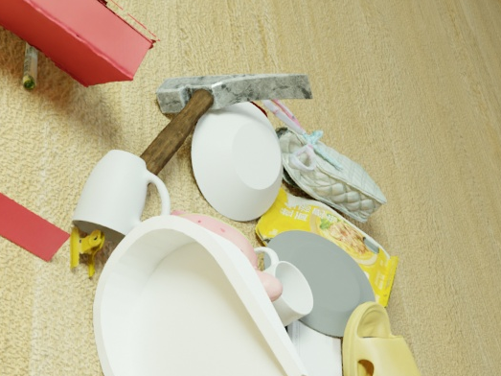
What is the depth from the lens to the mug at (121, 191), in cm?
96.5
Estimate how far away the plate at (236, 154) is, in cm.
122.9
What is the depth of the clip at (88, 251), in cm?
95.5
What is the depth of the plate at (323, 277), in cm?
120.2
